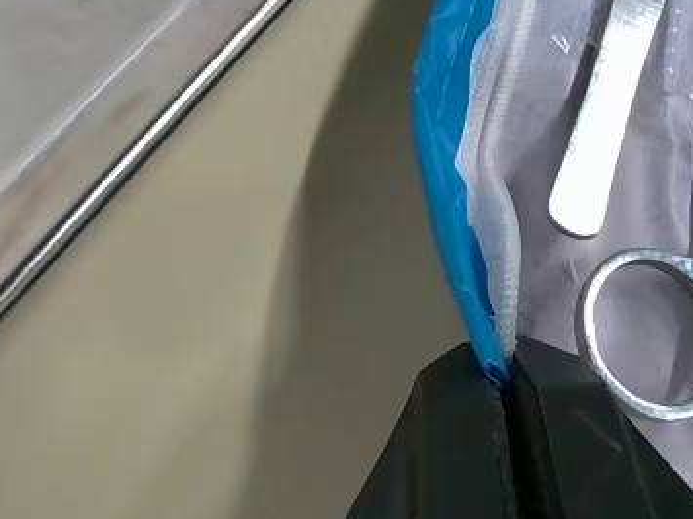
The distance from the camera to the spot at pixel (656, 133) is twelve centimetres.
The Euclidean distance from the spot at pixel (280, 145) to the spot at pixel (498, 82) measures four centimetres.
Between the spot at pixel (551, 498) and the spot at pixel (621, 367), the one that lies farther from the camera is the spot at pixel (621, 367).
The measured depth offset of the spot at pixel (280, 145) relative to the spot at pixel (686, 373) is two centimetres.
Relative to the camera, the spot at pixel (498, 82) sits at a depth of eleven centimetres.
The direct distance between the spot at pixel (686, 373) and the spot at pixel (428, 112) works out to five centimetres.
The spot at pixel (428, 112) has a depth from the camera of ten centimetres.
